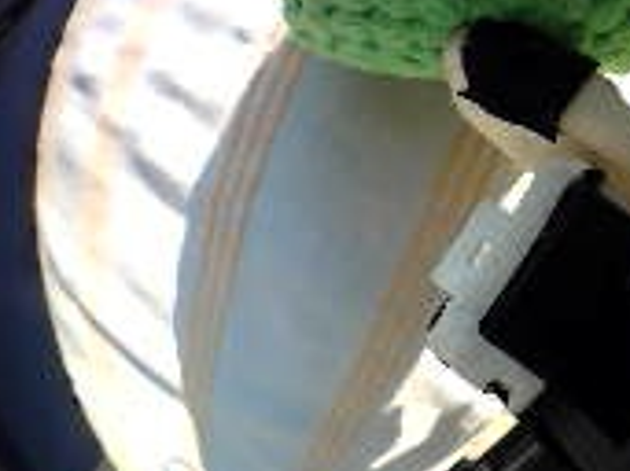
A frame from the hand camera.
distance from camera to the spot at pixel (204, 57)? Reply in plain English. Somewhere near 8.3 cm.
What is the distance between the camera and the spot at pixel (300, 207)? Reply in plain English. The depth is 8.5 cm.
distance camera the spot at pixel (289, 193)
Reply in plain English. It's about 8.5 cm away.
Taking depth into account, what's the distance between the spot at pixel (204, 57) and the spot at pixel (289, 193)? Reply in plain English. Close to 5.5 cm.
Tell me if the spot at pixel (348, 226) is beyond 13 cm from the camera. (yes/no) no
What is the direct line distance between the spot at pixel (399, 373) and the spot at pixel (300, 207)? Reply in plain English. 6.6 cm or so.
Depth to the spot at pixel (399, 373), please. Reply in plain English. About 8.8 cm from the camera.
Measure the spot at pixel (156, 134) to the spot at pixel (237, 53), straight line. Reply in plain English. The distance is about 3.9 cm.
